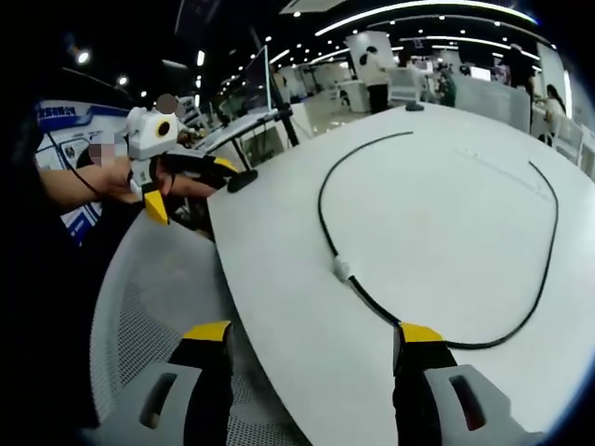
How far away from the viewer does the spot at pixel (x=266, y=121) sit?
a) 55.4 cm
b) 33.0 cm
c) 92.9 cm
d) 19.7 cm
a)
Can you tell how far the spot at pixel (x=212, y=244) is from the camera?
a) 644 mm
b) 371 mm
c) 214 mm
b)
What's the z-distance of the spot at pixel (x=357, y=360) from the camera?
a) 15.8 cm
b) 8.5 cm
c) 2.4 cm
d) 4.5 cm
a)
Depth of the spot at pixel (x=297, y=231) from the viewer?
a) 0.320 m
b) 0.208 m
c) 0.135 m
a)
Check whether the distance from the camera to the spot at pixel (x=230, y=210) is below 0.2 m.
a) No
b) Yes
a)
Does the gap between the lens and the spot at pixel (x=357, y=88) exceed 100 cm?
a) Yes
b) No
a)
